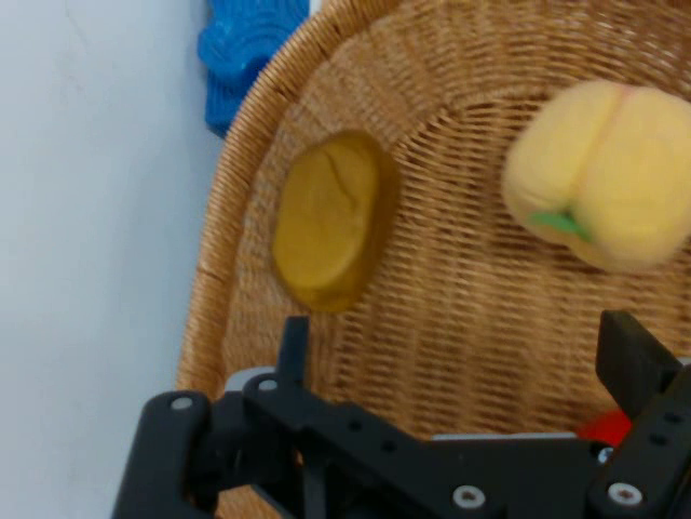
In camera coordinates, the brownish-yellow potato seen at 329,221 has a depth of 12.2 in.
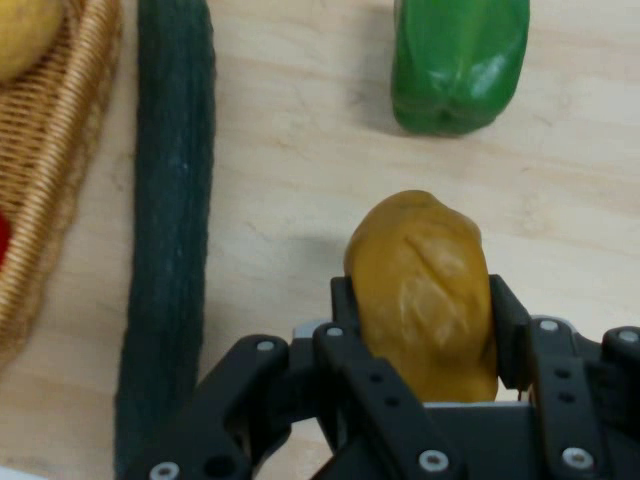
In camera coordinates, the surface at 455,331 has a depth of 6.6 in.
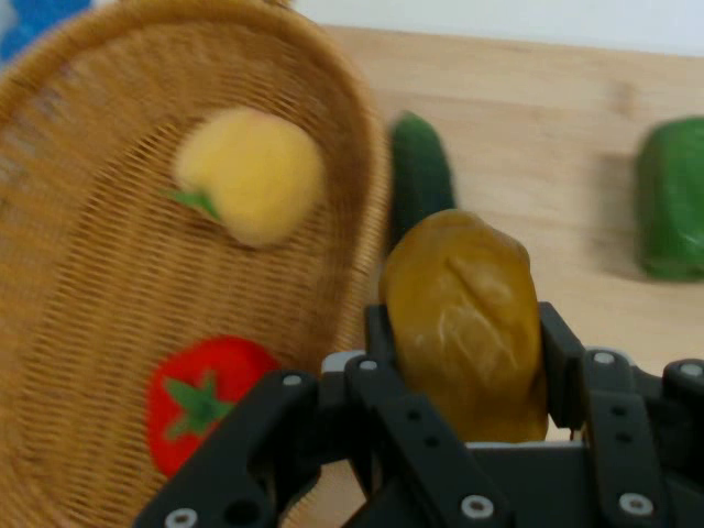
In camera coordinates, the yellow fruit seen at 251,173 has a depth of 13.7 in.
